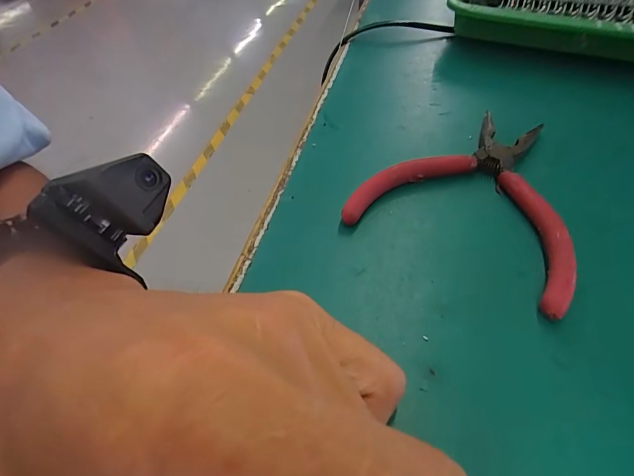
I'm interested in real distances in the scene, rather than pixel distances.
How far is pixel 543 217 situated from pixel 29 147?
31.4 centimetres

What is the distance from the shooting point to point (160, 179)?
170 millimetres

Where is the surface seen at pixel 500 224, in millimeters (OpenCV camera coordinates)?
(84, -6, 177)

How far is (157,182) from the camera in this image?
16.8cm

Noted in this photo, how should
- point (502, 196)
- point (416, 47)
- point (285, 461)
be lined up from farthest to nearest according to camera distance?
point (416, 47) > point (502, 196) > point (285, 461)

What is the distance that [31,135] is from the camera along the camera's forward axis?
0.265 m

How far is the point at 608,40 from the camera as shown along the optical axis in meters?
0.244

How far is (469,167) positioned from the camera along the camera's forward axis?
193mm

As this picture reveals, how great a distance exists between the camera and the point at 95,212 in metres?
0.162

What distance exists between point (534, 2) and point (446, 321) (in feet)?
0.904

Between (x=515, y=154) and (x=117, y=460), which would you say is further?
(x=515, y=154)

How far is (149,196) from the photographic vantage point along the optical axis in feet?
0.547

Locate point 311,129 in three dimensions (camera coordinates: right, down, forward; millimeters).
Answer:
(-3, -63, 226)

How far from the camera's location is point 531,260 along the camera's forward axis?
0.164 meters

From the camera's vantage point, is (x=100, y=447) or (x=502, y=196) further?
(x=502, y=196)

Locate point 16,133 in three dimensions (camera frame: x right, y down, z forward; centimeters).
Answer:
(-19.0, -6.6, 24.4)

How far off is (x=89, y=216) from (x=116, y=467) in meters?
0.131

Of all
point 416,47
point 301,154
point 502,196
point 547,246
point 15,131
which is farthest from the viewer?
point 416,47

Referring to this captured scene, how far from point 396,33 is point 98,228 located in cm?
25.2

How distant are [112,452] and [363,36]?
0.313m

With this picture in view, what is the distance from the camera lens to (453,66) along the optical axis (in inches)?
11.47

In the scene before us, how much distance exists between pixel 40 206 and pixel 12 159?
0.127 metres

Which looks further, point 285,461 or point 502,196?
point 502,196
